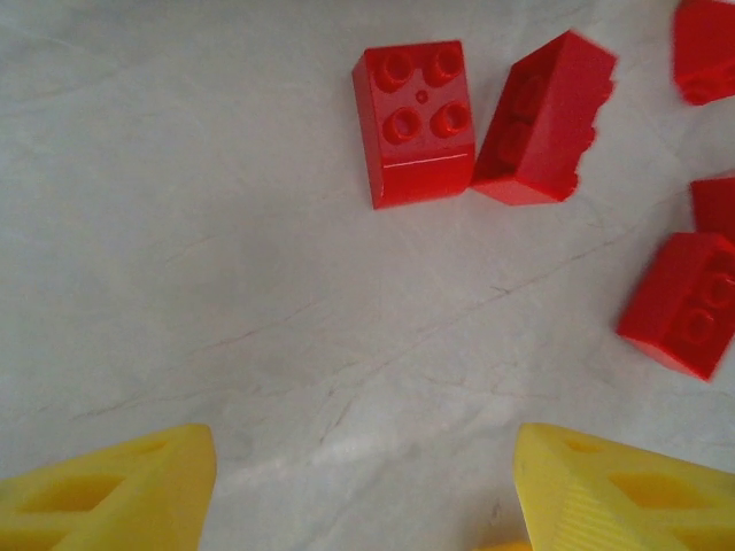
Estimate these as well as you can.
### Seen from the camera, does reaching the red studded plastic brick at pixel x=411, y=96 from its right put the hand between the curved glossy red plastic brick at pixel x=678, y=318 and the red studded plastic brick at pixel x=411, y=96?
Yes

### The gripper is over the red studded plastic brick at pixel x=411, y=96 and must go to the small red lego at pixel x=713, y=194. Which way across the image should it move, left or right?
Right

### Suppose the right side of the image were blacked out. Would the curved glossy red plastic brick at pixel x=678, y=318 be hidden?
Yes

### In a coordinate system for this image where y increases upward, would the red studded plastic brick at pixel x=411, y=96 get a lower y value than the curved glossy red plastic brick at pixel x=678, y=318?
No

### If a hook dragged the small red lego at pixel x=713, y=194 horizontally until it reached the nearer side edge of the picture, would it move left or right?
Right

